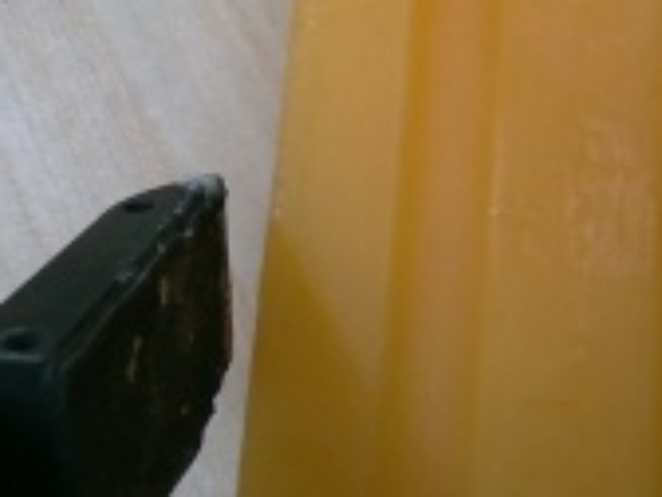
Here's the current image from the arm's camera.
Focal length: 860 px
Prompt: which is deeper the spot at pixel <96, 17> or the yellow soap bar at <569, 222>
Use a full sentence.
Response: Looking at the spot at pixel <96, 17> and the yellow soap bar at <569, 222>, the one further back is the spot at pixel <96, 17>.

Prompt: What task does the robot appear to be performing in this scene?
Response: The gripper appears to be approaching or moving near an object on the surface, possibly to grasp it.

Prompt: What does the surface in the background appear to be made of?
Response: The surface appears to be made of pale wood or a wood-grain material.

Prompt: Give the 3D distance separating the spot at pixel <447, 45> and the yellow soap bar at <569, 222>. Use a full sentence.
Response: A straight line from the spot at pixel <447, 45> to the yellow soap bar at <569, 222> would be 2.6 cm long.

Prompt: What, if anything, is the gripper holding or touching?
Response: Nothing visible

